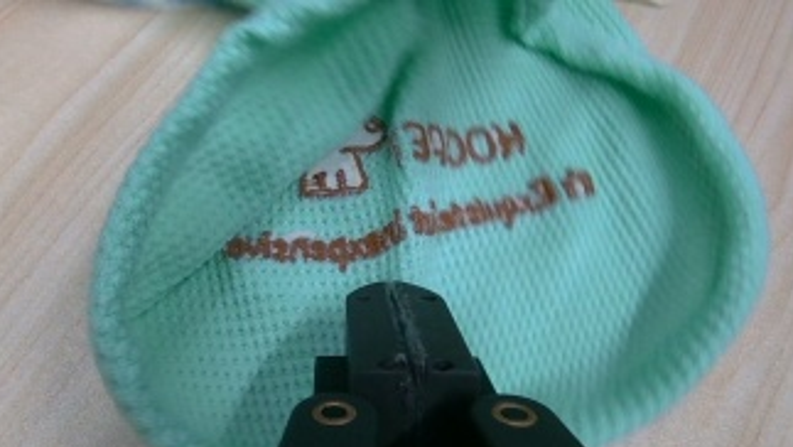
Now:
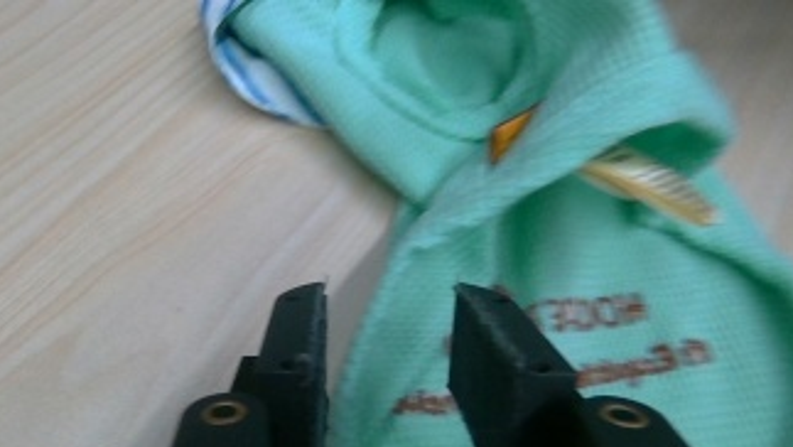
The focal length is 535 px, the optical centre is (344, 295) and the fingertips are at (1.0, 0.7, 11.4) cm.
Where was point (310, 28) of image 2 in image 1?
out of view
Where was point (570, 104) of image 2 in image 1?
out of view
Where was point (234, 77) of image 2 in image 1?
out of view
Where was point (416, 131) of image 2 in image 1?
out of view
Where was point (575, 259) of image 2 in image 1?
[445, 82]
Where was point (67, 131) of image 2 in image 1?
out of view
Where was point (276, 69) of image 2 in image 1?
out of view
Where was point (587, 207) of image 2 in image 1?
[463, 18]
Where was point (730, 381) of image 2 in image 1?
[611, 214]
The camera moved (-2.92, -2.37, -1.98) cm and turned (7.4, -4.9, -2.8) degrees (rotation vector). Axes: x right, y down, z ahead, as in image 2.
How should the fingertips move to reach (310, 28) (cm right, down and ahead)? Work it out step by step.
Same point in image 1: out of view, so can't triangulate
Depth ≈ 17.3 cm
Right of the camera = (x - centre x) × depth / focal length = (310 - 344) × 17.3 / 535 = -1.1 cm
Down from the camera = (y - centre y) × depth / focal length = (28 - 295) × 17.3 / 535 = -8.6 cm
Offset = (right, down, depth) - fingertips = (-1.1, -8.6, 17.3) - (1.0, 0.7, 11.4) = (-2.1, -9.3, 5.9) cm
Between the fingers? no
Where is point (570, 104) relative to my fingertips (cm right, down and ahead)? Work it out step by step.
Same point in image 1: out of view, so can't triangulate
Depth ≈ 12.8 cm
Right of the camera = (x - centre x) × depth / focal length = (570 - 344) × 12.8 / 535 = 5.4 cm
Down from the camera = (y - centre y) × depth / focal length = (104 - 295) × 12.8 / 535 = -4.6 cm
Offset = (right, down, depth) - fingertips = (5.4, -4.6, 12.8) - (1.0, 0.7, 11.4) = (4.4, -5.3, 1.4) cm
Between the fingers? no
